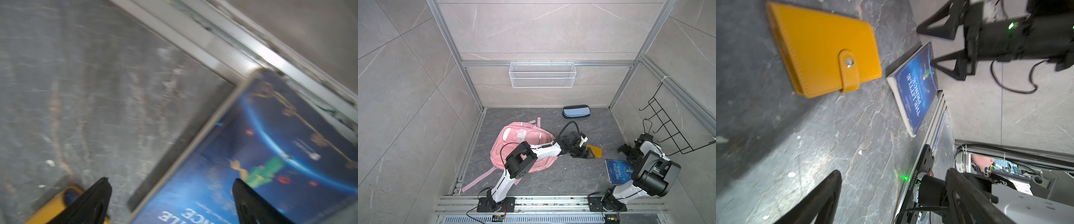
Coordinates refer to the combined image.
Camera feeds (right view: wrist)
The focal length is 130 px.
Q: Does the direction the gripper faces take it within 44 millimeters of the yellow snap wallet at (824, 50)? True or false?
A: False
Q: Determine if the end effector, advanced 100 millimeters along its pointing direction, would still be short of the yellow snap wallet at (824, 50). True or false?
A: False
